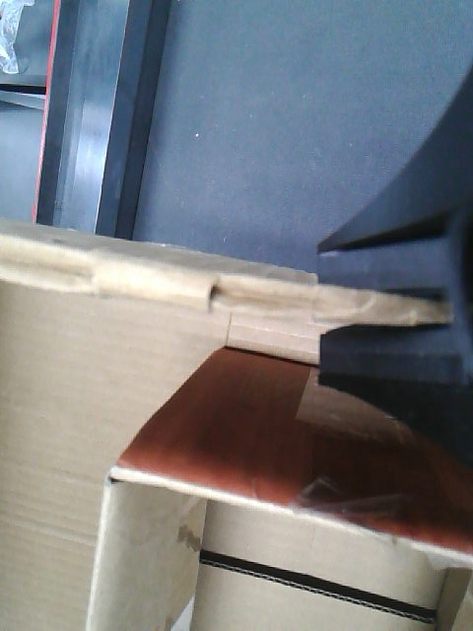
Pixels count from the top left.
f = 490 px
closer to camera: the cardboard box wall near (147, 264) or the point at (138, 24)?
the cardboard box wall near (147, 264)
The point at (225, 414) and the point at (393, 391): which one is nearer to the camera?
I'd say the point at (393, 391).
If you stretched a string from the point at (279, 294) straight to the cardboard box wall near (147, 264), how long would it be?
I'd say 1.0 in.
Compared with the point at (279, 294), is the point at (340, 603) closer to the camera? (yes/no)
no
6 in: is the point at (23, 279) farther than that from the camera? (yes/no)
no
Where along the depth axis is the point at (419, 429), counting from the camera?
About 3.0 in.
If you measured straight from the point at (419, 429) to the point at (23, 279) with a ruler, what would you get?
About 3.1 in apart.
